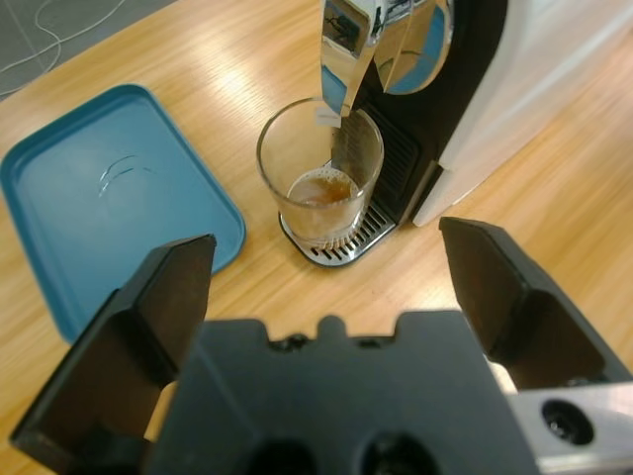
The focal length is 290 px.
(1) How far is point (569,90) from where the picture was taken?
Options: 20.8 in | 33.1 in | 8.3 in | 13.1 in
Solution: 8.3 in
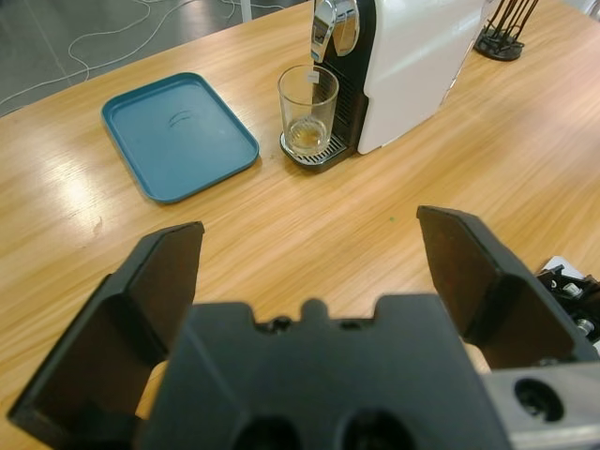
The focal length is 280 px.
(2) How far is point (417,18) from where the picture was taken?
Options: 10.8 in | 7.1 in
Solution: 10.8 in
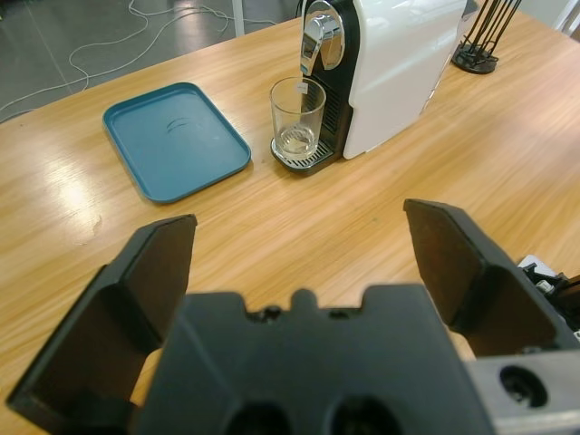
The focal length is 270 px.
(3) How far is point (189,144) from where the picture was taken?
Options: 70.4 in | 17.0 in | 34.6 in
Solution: 17.0 in
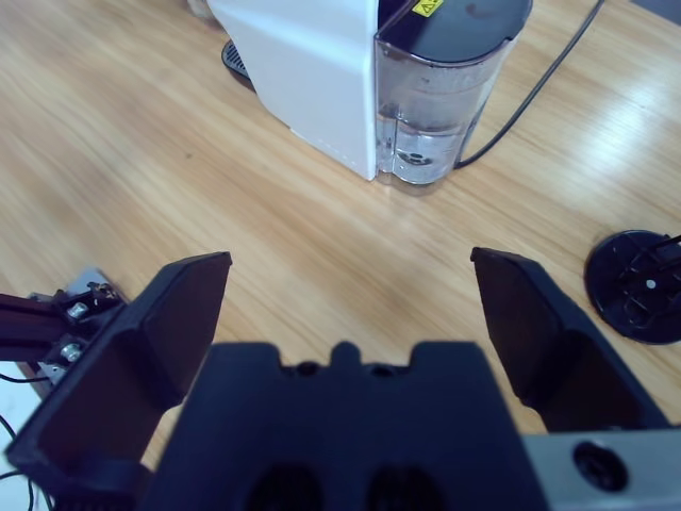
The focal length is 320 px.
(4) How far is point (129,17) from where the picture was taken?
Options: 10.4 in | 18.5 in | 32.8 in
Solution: 18.5 in
